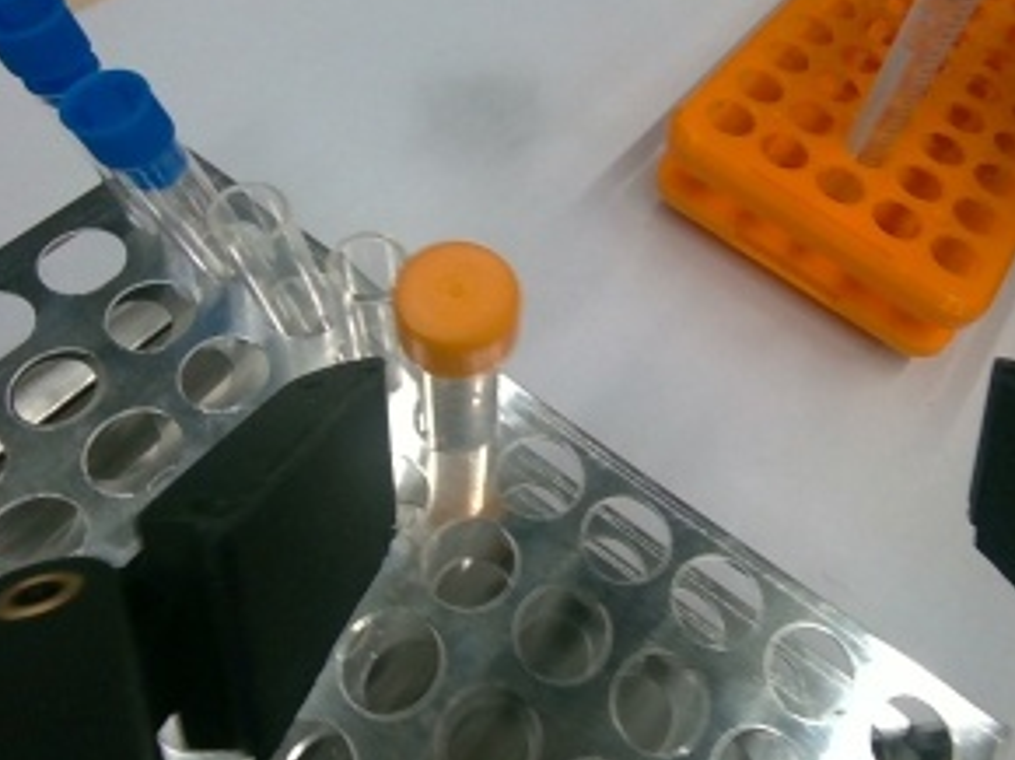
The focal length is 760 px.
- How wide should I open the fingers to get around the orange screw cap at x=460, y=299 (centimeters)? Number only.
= 2
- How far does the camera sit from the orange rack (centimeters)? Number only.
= 27
